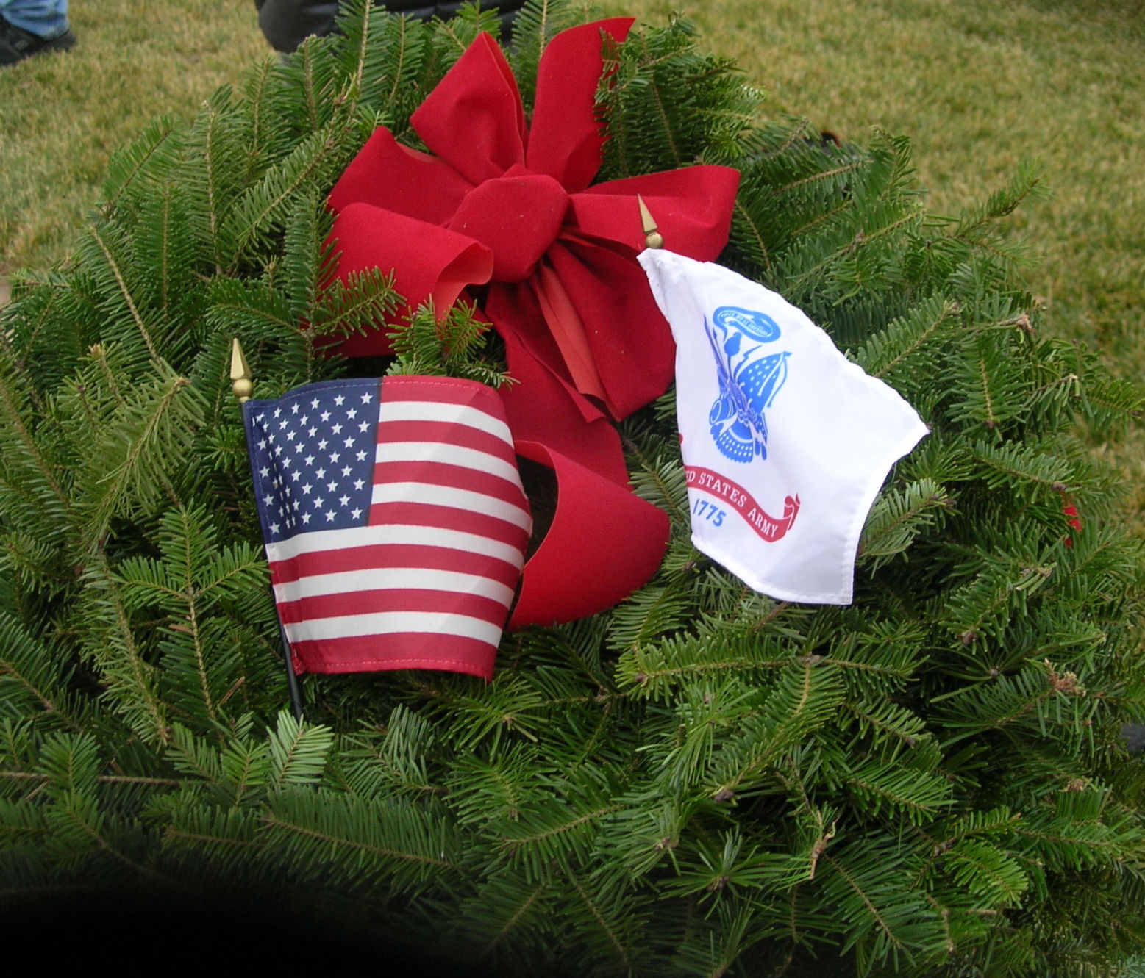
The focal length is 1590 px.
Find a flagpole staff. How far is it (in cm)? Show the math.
Pixel: (244, 394)
Opposite edges: (234, 340), (299, 717)
Apparent size = √((299 - 234)² + (717 - 340)²) = 383 px
Physical size ≈ 13.6 cm
Distance = focal length × physical size / apparent size = 1590 × 13.6 / 383 = 56.5 cm
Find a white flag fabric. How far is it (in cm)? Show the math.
Pixel: (774, 430)
Opposite edges: (705, 262), (843, 602)
Apparent size = √((843 - 705)² + (602 - 262)²) = 367 px
Physical size ≈ 12.4 cm
Distance = focal length × physical size / apparent size = 1590 × 12.4 / 367 = 53.7 cm
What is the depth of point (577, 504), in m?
0.549
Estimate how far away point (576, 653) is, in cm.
55.5
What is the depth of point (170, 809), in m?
0.492
